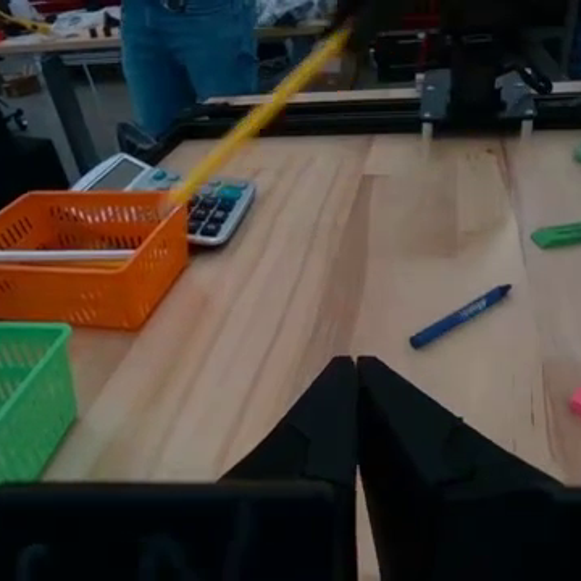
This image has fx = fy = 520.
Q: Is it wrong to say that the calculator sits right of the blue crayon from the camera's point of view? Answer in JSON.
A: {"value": "yes"}
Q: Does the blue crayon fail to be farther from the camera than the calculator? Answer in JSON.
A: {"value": "yes"}
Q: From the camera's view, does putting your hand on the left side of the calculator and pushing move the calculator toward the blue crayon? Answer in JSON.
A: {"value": "yes"}
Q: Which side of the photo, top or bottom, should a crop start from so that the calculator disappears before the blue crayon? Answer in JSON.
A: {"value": "top"}
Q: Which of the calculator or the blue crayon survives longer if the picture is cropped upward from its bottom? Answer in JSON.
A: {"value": "the calculator"}
